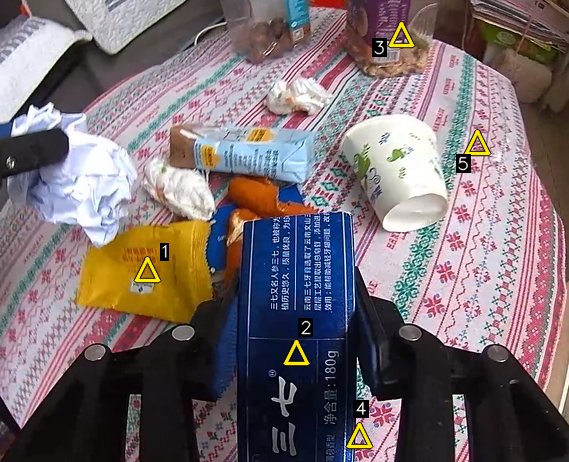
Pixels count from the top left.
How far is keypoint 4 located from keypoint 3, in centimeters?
38.1 cm or so.
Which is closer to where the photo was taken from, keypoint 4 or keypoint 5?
That's keypoint 4.
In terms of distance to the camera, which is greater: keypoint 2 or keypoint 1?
It would be keypoint 1.
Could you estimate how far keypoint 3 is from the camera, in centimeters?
I'd estimate 26.7 cm.
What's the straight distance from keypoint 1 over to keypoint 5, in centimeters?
Roughly 33.2 cm in a straight line.
